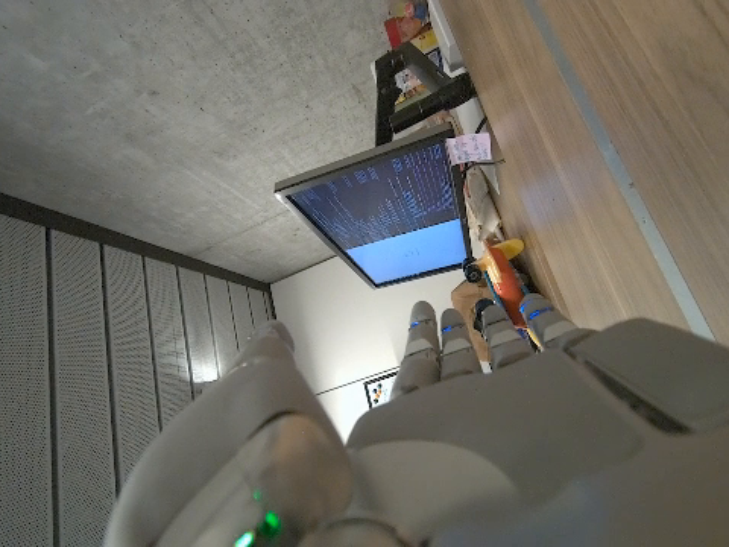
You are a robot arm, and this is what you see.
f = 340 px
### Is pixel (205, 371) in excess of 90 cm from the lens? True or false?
True

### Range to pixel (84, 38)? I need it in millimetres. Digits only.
1035

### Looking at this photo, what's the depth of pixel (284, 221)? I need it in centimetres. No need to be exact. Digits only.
199

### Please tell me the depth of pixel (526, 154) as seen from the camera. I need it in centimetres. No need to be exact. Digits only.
43

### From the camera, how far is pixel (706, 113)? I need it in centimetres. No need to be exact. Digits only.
16

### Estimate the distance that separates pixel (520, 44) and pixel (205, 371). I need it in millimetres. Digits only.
2078

